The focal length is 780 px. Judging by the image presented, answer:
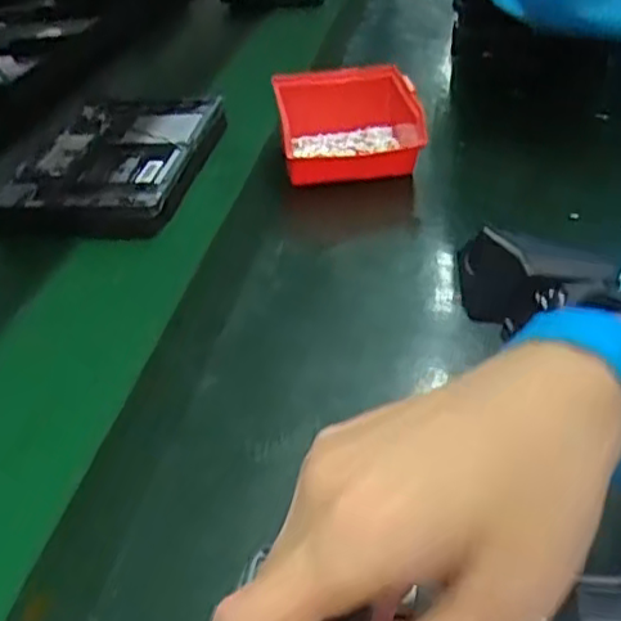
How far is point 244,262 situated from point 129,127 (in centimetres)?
32.7

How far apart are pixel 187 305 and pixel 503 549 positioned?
13.43 inches

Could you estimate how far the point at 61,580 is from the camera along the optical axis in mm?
368

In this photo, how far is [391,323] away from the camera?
526 millimetres

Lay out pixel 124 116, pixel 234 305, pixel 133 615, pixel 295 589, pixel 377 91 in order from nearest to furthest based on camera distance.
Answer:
1. pixel 295 589
2. pixel 133 615
3. pixel 234 305
4. pixel 377 91
5. pixel 124 116

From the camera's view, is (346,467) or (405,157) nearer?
(346,467)

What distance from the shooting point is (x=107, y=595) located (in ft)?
1.161

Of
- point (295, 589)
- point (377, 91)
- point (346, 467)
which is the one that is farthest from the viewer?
point (377, 91)

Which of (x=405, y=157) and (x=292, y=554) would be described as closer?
(x=292, y=554)

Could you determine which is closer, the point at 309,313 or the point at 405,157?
the point at 309,313

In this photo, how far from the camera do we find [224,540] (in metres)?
0.382

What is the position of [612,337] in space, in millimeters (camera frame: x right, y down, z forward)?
(96, 9, 249)

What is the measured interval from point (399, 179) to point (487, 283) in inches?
16.39

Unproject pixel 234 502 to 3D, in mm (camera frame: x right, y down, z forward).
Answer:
(-39, 98, 402)

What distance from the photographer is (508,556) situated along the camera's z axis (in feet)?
0.700

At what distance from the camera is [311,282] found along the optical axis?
0.572 meters

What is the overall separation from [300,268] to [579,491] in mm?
386

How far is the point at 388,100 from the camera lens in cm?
74.6

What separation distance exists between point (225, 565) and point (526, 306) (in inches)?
7.34

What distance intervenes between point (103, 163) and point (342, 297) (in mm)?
337

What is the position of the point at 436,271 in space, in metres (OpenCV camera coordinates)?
(0.093, -0.028, 0.570)

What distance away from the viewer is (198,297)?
53.0 centimetres

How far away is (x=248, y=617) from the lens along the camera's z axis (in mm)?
214
